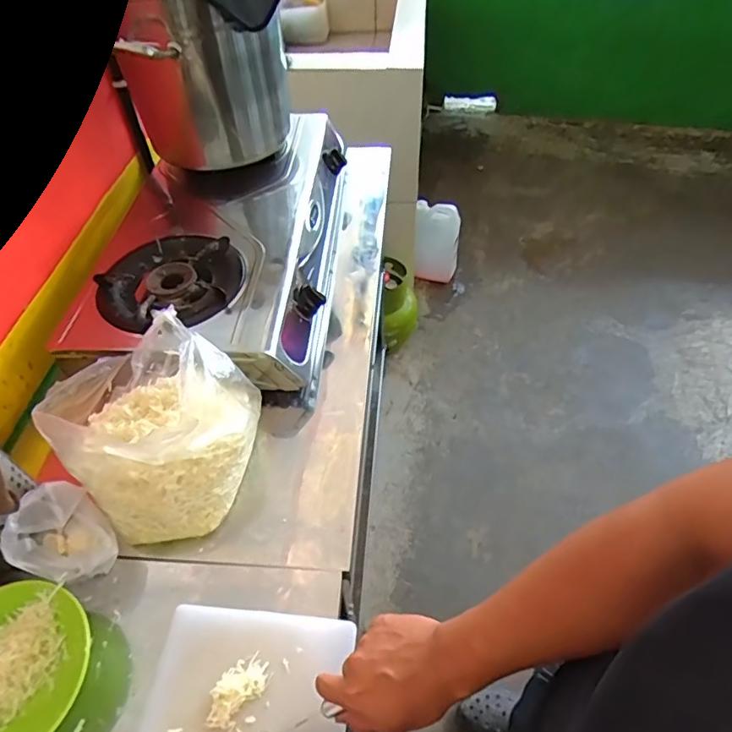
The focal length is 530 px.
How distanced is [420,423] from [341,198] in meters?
0.795

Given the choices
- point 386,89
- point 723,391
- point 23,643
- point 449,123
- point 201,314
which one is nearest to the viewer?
point 23,643

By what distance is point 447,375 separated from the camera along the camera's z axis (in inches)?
69.34

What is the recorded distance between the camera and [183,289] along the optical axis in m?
0.792

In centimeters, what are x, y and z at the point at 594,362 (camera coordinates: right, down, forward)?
(76.6, -1.3, 175.9)

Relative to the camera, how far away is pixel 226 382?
65.7cm

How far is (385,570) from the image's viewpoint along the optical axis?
137.2 cm

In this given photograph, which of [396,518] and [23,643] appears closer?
[23,643]

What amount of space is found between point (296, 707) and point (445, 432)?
3.811 ft

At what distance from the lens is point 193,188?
1.034 m

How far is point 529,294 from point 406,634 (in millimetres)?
1671

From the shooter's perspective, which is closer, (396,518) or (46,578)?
(46,578)

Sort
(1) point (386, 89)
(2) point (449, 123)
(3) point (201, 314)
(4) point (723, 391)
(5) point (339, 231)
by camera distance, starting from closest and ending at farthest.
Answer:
(3) point (201, 314) → (5) point (339, 231) → (1) point (386, 89) → (4) point (723, 391) → (2) point (449, 123)

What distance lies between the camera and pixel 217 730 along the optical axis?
520 mm

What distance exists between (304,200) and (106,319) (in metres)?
0.401

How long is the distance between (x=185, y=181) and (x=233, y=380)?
0.550 m

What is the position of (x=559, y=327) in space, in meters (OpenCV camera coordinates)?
(0.676, -0.135, 1.838)

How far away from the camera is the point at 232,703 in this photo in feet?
1.744

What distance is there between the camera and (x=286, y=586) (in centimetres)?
61.7

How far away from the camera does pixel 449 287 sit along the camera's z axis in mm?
2021

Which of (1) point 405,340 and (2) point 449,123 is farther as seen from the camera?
(2) point 449,123

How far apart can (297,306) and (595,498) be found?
1103 millimetres

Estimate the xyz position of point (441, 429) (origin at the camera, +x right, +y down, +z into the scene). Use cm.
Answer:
(23.8, 20.1, 165.1)
